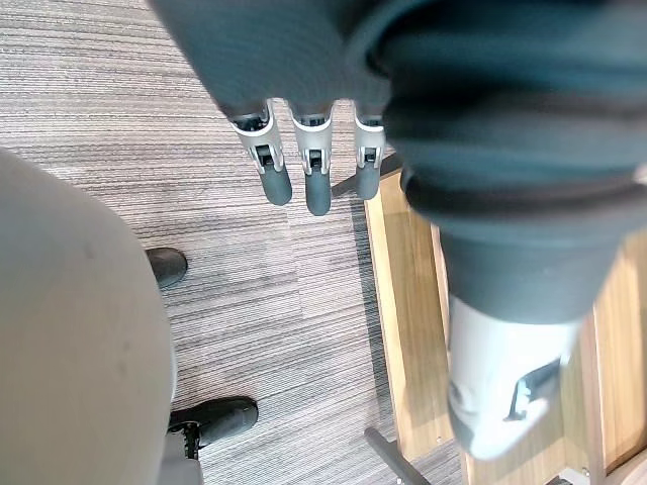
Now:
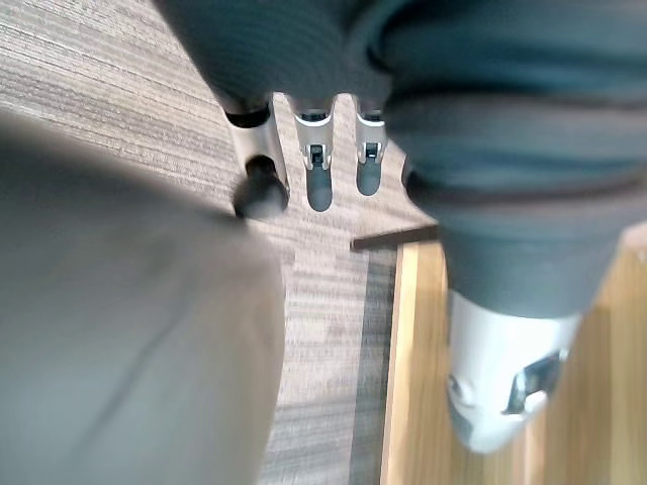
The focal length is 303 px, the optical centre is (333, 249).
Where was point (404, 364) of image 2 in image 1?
[383, 275]
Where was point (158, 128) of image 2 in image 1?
[156, 155]
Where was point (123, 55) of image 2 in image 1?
[112, 108]
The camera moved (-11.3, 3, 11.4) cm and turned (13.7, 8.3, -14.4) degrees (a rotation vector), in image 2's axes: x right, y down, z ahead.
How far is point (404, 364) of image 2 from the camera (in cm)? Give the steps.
In image 1: (383, 275)
Lens distortion: small
With the camera's turn undone = (383, 275) rotated by (-13.7, -8.3, 14.4) degrees = (323, 356)
Parallax in x = 323 - 404 = -81 px
Pixels from centre = 323 - 333 = -10 px
Depth = (focal length * move right - pixels from centre * move ahead) / parallax = (303 * (-11.3) - (-10) * 11.4) / (-81) = (-3423.9 - (-114)) / (-81) = -3309.9 / (-81) = 40.9 cm
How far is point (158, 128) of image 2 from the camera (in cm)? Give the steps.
In image 1: (156, 155)
Lens distortion: small
With the camera's turn undone = (156, 155) rotated by (-13.7, -8.3, 14.4) degrees = (128, 178)
Parallax in y = 178 - 128 = 50 px
Pixels from centre = 178 - 249 = -71 px
Depth = (focal length * move down - pixels from centre * move ahead) / parallax = (303 * 3 - (-71) * 11.4) / 50 = (909 - (-809.4)) / 50 = 1718.4 / 50 = 34.4 cm
